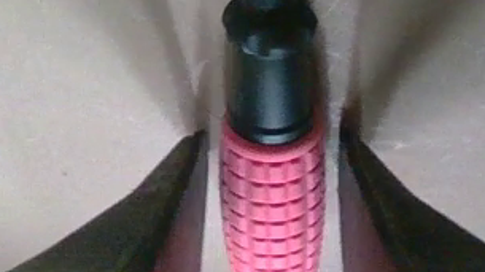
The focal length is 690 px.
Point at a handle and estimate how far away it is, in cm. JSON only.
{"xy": [272, 223], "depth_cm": 14.2}
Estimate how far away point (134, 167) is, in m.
0.17
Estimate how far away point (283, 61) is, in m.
0.12
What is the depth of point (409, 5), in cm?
12.4
